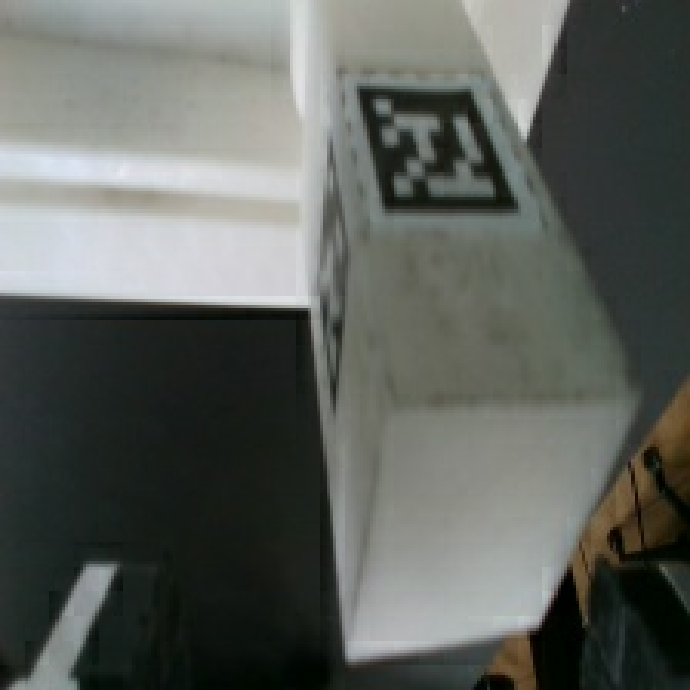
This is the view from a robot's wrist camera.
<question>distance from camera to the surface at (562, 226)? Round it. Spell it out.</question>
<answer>Seven centimetres</answer>
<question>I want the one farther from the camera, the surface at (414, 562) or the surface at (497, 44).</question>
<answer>The surface at (497, 44)</answer>
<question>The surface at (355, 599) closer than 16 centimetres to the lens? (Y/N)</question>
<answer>Y</answer>
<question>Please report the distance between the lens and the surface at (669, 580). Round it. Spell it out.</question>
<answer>Eight centimetres</answer>
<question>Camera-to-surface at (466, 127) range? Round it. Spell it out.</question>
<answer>Eight centimetres</answer>
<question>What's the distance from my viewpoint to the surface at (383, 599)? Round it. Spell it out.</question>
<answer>Seven centimetres</answer>
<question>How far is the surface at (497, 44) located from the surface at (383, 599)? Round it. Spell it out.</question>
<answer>Eight centimetres</answer>
